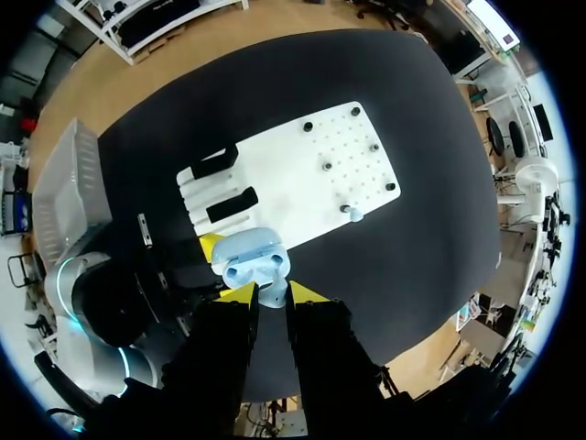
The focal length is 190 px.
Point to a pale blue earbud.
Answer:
[272, 293]

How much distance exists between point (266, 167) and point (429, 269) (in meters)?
0.327

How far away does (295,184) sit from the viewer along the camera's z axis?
0.251 m

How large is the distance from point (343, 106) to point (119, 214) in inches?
16.20

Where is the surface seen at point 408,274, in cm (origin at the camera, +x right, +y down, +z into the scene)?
(21.4, 10.1, 26.1)

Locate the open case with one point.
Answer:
[252, 259]

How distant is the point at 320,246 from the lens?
0.849 feet

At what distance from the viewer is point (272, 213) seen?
0.826 ft

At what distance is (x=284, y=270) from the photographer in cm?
12.6

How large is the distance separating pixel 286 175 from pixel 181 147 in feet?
0.539

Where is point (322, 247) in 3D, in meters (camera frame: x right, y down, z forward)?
(0.058, 0.046, 0.259)

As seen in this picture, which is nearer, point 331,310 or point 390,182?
point 331,310

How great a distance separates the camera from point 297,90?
0.824ft

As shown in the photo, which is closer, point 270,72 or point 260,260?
point 260,260

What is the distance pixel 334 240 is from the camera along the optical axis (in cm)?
25.8

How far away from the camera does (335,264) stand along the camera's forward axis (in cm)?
26.0

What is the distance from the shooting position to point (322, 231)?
0.253m

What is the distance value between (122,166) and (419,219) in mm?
519

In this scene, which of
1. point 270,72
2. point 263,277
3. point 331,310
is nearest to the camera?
point 331,310
